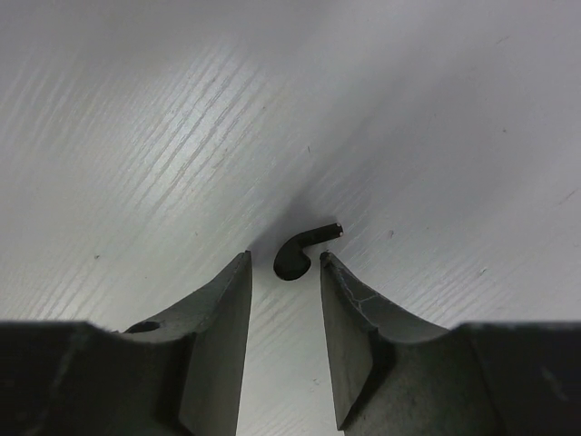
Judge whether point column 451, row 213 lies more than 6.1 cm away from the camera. yes
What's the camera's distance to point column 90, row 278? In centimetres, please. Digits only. 15.7
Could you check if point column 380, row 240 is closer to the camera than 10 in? yes
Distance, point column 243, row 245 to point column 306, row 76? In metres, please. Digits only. 0.072
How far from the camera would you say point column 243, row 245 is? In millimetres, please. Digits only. 151
